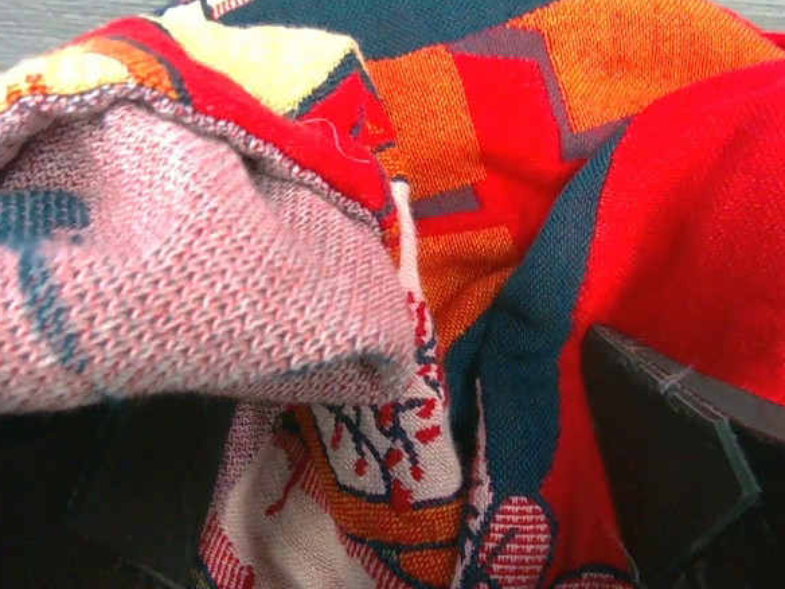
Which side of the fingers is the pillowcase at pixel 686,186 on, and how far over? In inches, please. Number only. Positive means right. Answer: +2.3
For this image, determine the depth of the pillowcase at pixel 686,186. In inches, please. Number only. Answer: 4.8
